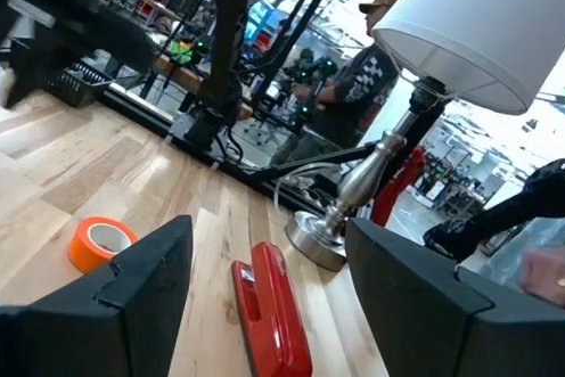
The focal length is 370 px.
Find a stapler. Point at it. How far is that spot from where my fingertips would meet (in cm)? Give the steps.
Where the fingertips would meet: at (271, 239), depth ≈ 11.0 cm
Stapler: at (268, 302), depth ≈ 38.2 cm
Forward = object depth - fingertip depth = 38.2 - 11.0 = 27.2 cm
Right of the fingertips ≈ 2.2 cm
Down from the fingertips ≈ 11.3 cm
Straight-line distance = √(forward² + right² + down²) = √(27.2² + 2.2² + 11.3²) = 29.5 cm
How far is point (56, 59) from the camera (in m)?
0.27
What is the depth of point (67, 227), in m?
0.38
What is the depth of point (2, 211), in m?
0.34
